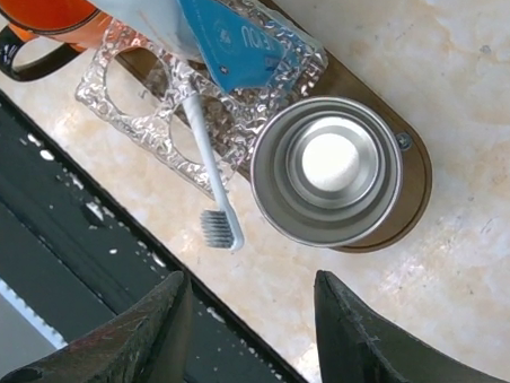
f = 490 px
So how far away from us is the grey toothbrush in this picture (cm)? 23
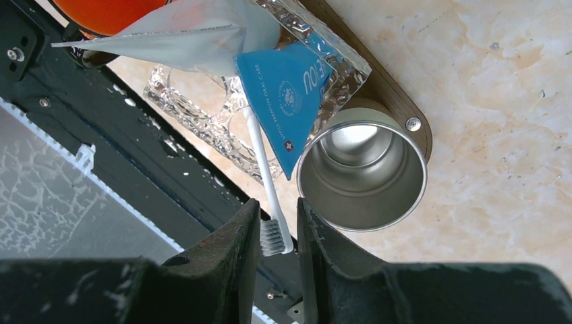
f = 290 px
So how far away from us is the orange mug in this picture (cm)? 17
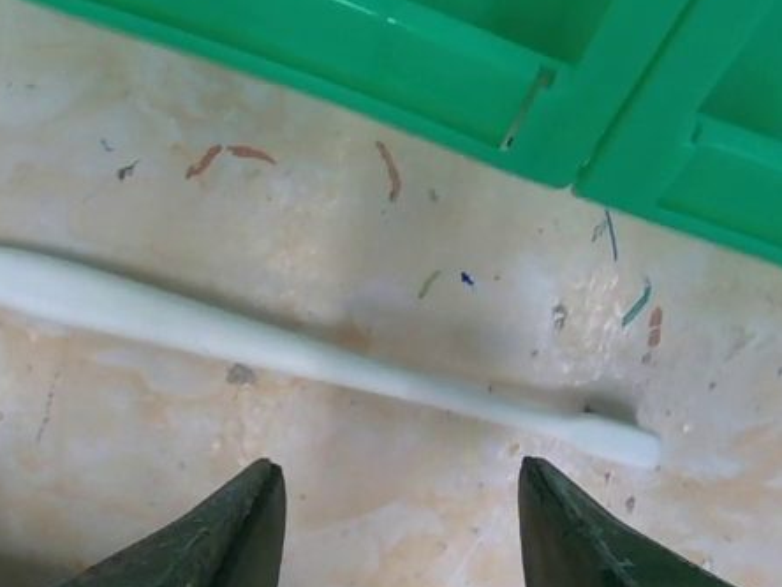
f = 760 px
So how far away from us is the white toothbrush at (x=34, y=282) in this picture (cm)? 19
